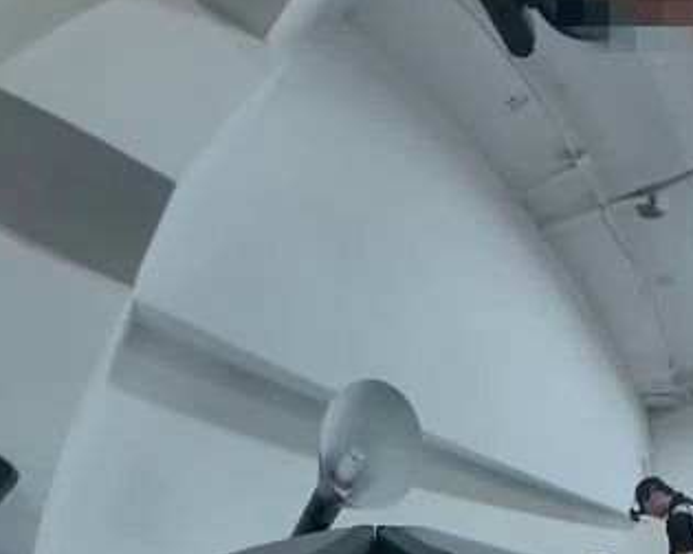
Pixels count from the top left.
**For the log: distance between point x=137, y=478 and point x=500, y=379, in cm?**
121.4 centimeters

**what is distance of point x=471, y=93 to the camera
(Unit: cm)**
159.9 centimeters

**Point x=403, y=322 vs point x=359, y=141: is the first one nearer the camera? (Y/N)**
Y

